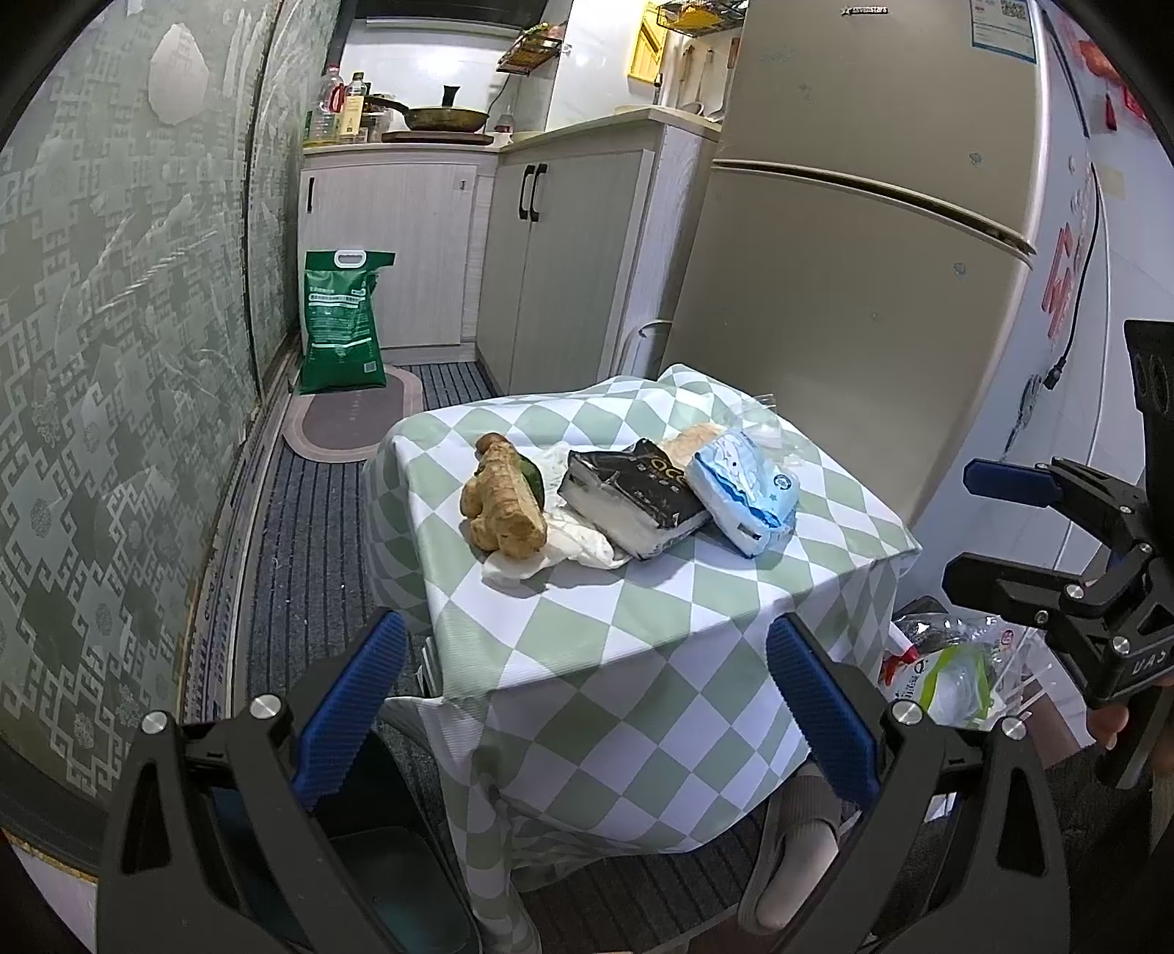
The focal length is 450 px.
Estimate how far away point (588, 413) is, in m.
0.290
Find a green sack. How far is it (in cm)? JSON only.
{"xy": [340, 279], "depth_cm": 106.2}
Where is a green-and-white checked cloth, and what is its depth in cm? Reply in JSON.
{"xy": [609, 713], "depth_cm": 15.6}
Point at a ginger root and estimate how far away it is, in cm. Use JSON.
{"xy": [499, 505], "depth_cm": 16.9}
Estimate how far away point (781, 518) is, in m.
0.224
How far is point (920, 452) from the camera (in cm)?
29.5
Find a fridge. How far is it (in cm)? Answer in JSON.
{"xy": [899, 173], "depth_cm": 23.9}
